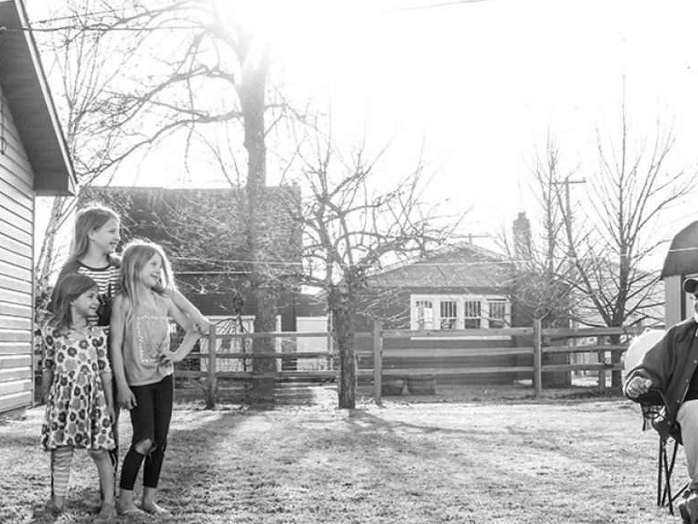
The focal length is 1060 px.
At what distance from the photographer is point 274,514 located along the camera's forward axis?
543cm

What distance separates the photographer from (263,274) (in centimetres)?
1659

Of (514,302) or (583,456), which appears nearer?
(583,456)

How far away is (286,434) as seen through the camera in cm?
1015

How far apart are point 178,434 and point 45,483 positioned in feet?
11.7

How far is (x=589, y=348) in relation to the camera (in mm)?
19493

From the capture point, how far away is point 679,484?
20.1 ft

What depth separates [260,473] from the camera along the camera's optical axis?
7.06 meters

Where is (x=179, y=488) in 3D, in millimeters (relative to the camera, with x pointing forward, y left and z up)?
(6323, 998, -1335)

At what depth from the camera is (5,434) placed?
953 cm

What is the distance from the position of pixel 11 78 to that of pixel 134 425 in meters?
7.25

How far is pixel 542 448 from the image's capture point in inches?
343

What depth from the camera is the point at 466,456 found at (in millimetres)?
8076

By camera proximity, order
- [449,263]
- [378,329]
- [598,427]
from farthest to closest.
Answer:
[449,263] > [378,329] > [598,427]

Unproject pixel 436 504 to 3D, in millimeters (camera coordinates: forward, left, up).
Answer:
(5702, -472, -1313)

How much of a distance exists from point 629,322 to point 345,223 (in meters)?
18.3

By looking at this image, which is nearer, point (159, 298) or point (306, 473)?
point (159, 298)

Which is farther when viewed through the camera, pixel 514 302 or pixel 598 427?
pixel 514 302

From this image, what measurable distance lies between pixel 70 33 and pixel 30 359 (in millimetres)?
9067

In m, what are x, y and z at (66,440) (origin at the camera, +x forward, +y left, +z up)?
(5.23, 1.37, -0.86)

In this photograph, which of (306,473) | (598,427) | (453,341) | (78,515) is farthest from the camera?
(453,341)

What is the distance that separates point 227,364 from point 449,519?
873 inches

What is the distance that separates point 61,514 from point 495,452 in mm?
4003
